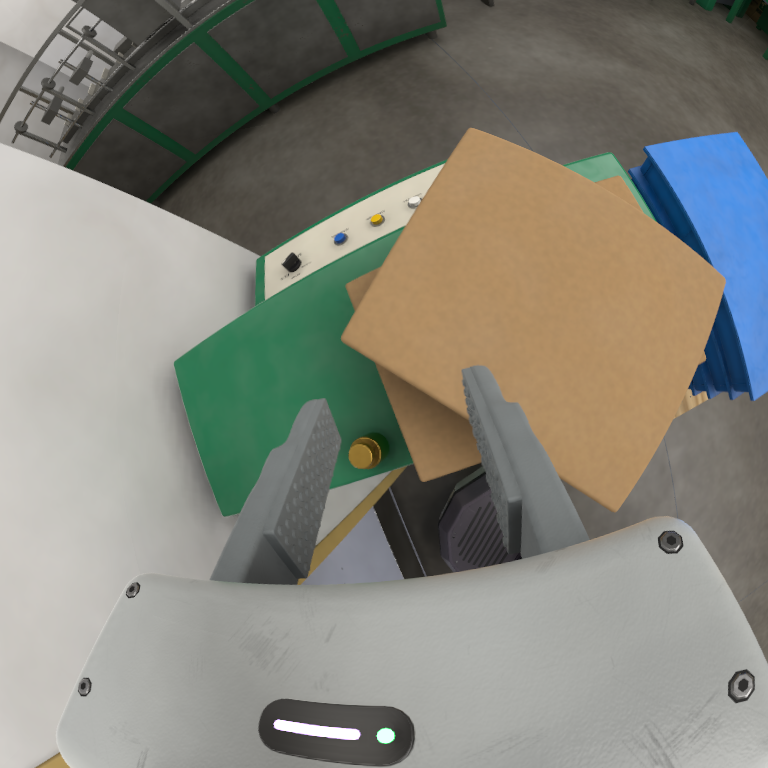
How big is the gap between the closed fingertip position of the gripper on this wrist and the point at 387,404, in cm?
17.7

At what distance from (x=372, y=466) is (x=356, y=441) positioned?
2.6cm

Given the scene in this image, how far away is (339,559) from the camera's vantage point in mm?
875

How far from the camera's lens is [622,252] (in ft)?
0.51

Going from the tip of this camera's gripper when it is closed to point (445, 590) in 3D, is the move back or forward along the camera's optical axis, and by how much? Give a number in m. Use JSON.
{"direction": "back", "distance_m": 0.106}

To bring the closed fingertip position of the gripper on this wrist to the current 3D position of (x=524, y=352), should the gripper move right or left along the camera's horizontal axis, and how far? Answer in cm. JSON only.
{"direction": "right", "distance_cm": 7.0}

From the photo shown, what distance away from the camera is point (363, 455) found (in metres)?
0.29

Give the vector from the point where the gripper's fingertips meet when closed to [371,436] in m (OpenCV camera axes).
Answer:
(-0.017, 0.042, 0.159)

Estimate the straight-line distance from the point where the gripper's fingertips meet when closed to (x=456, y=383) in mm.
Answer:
52

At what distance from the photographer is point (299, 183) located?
61.89 inches

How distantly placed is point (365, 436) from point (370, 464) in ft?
0.09

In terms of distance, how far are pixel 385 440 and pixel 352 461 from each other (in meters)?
0.04

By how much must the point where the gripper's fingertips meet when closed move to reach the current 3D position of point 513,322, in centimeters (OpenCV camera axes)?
(6.4, -3.9, 2.9)

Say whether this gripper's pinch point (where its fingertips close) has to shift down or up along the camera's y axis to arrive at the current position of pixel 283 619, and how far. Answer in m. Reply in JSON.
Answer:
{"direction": "down", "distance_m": 0.029}

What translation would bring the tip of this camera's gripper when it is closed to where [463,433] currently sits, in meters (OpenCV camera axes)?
(0.052, 0.031, 0.099)

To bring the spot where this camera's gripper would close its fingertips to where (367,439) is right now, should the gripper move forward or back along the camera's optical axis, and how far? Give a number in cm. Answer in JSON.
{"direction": "forward", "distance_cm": 15.3}

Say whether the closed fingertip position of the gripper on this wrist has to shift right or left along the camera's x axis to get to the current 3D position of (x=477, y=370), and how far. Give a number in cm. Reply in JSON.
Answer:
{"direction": "right", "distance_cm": 2.8}

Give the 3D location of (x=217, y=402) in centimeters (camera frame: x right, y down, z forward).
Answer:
(-20.2, 2.2, 38.1)

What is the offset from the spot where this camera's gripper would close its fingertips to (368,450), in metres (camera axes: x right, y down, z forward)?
(-0.019, 0.051, 0.139)

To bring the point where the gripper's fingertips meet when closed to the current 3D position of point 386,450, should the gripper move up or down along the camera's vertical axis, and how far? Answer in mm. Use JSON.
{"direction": "down", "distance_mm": 56}
